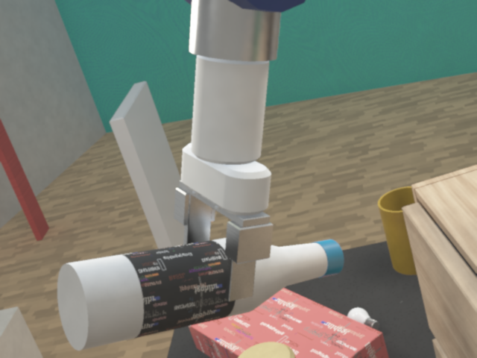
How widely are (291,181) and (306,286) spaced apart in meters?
2.402

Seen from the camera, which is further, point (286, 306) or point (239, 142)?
point (286, 306)

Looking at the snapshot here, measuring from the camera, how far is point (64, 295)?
52.6 cm

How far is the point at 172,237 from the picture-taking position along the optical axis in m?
2.419

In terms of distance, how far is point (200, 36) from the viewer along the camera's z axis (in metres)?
0.502

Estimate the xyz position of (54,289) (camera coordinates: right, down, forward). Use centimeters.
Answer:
(-78.1, 47.0, 317.9)

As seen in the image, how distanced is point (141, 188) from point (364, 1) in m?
2.231

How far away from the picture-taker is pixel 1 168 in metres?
4.061

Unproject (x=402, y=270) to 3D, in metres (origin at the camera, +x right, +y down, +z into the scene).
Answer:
(0.226, 0.126, 1.030)

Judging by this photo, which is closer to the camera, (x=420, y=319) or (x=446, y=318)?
(x=446, y=318)

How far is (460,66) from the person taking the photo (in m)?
4.053

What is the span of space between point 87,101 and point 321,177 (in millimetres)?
2050

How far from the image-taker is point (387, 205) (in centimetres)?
104.4

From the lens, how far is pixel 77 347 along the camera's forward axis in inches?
20.17

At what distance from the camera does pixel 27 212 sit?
363.5cm

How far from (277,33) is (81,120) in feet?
14.446

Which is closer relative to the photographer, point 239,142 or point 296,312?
point 239,142
